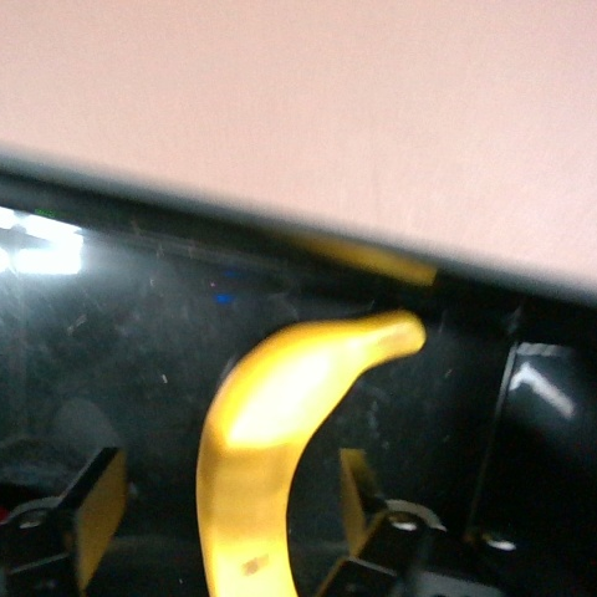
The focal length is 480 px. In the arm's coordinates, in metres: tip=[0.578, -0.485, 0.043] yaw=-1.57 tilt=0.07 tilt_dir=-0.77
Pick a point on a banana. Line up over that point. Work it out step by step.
Banana: at (286, 386)
Where the gripper would land: (231, 486)
Offset right in the picture ~ 0.020 m
Offset up in the picture ~ 0.034 m
Picture right, in the arm's axes = (cos(yaw), sin(yaw)) = (cos(-1.57), sin(-1.57)) = (0.001, -1.000)
Picture up, in the arm's axes = (-sin(yaw), cos(yaw)) = (1.000, 0.001)
Move = offset right * picture right + offset up * picture up = 0.020 * (0.001, -1.000) + 0.034 * (1.000, 0.001) = (0.034, -0.020) m
Target = tip + move = (0.578, -0.485) + (0.034, -0.020) = (0.612, -0.505) m
Distance to move = sqrt(0.034**2 + (-0.020)**2) = 0.039 m
Lined up to begin with (within 0.02 m)? 0.039 >= 0.02, so no
